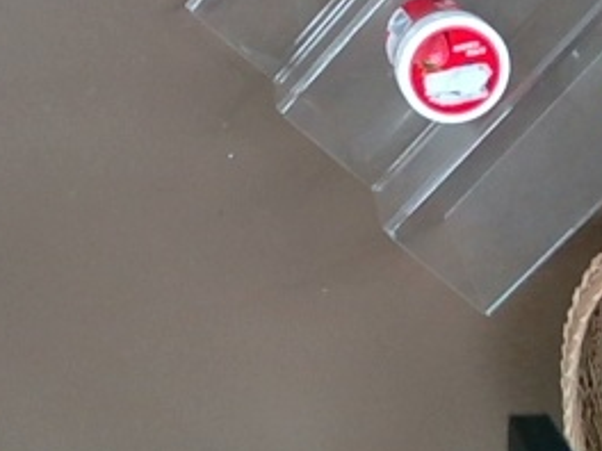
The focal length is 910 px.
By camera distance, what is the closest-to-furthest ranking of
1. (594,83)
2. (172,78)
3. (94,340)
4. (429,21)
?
(429,21), (594,83), (172,78), (94,340)

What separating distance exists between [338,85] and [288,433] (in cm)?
28.0

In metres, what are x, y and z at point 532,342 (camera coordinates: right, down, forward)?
(0.173, 0.087, 0.692)

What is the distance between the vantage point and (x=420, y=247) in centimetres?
62.4

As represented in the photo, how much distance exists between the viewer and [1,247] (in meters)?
0.65

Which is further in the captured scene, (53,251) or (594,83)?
(53,251)

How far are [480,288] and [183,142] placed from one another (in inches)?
8.79

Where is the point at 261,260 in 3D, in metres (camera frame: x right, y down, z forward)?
(-0.028, 0.024, 0.657)

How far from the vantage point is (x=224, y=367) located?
0.69 metres

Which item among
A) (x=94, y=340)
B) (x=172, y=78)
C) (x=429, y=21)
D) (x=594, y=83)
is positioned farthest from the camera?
(x=94, y=340)

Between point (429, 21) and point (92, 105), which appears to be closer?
point (429, 21)

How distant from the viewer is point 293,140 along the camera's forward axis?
623 mm

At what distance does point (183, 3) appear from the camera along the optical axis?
583 millimetres

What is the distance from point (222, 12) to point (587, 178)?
0.827 feet

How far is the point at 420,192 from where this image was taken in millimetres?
566

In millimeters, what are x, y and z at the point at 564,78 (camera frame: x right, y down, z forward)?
(167, -93, 563)

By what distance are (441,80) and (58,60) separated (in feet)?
1.01

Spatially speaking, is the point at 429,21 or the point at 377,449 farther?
the point at 377,449

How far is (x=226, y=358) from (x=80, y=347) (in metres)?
0.11

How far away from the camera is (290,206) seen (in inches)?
25.25

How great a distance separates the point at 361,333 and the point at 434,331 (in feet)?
0.18

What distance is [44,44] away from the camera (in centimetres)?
59.2

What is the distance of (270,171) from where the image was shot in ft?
2.07
